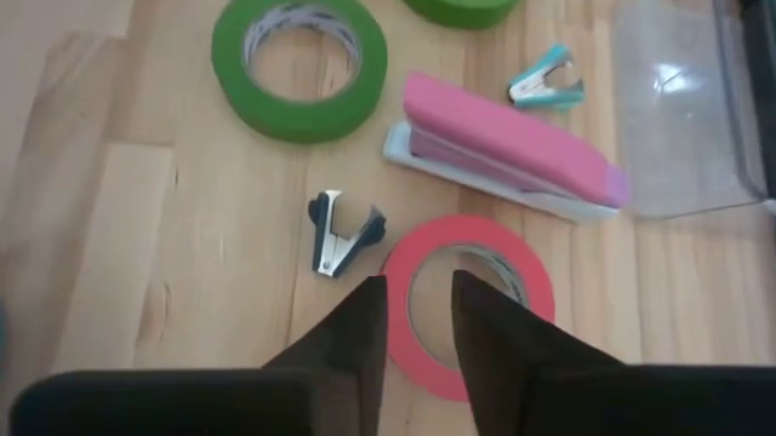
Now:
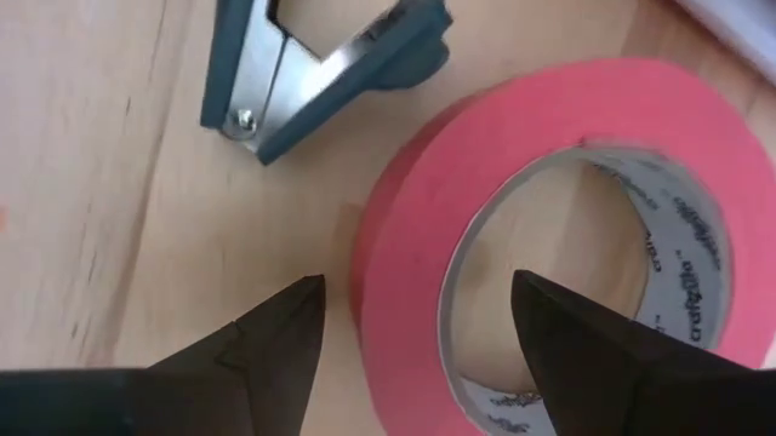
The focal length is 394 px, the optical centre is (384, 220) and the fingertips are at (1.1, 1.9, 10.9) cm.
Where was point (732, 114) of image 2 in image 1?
[502, 229]
